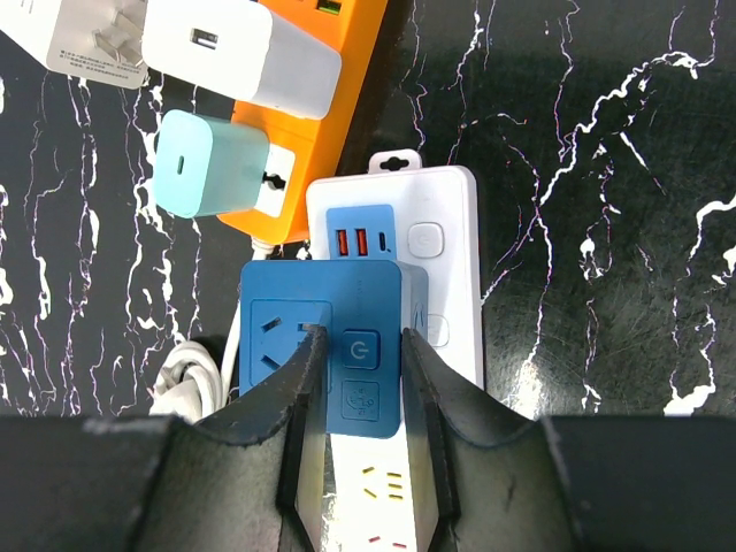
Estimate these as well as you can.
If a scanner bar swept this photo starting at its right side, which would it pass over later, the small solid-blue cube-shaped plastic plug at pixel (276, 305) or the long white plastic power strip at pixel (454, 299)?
the small solid-blue cube-shaped plastic plug
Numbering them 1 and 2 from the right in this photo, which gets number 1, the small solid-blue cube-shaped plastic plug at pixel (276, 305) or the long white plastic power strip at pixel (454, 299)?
the long white plastic power strip
